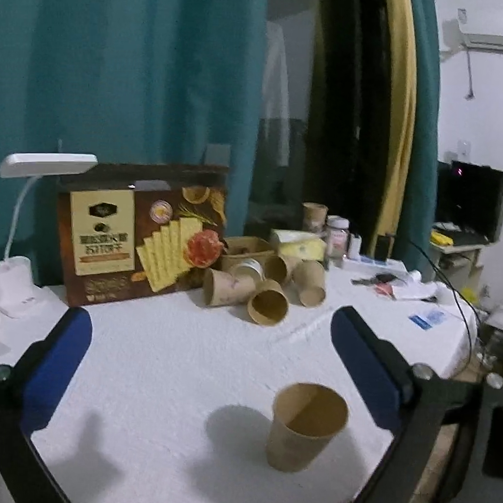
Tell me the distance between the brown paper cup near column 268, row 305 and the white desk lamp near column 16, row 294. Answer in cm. 46.5 cm
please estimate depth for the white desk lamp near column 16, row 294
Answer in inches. 17.6 in
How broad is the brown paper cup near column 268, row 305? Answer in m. 0.074 m
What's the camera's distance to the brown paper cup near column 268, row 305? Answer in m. 0.521 m
